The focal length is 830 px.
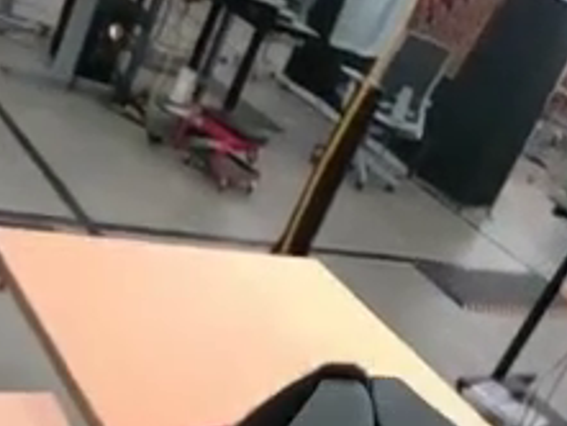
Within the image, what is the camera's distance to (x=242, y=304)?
1.296m

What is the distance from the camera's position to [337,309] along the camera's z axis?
1436 millimetres

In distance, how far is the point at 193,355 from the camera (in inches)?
43.57

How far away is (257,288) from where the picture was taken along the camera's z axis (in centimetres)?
137.7

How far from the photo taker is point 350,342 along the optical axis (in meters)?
1.329

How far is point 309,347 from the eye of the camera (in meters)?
1.261
